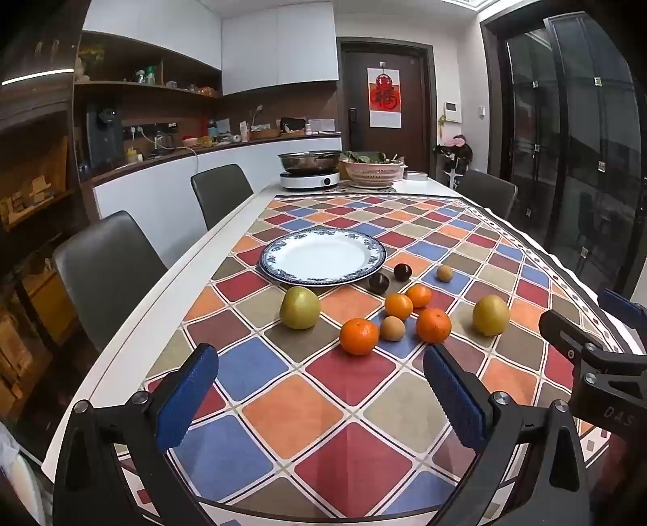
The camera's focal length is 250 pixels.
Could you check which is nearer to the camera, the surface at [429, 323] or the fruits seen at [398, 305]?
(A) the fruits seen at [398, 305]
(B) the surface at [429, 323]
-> B
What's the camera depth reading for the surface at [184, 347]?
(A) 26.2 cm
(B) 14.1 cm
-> A
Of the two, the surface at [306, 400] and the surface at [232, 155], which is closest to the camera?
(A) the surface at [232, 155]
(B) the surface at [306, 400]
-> B
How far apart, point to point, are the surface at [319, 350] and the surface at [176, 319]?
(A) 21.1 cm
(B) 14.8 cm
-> A
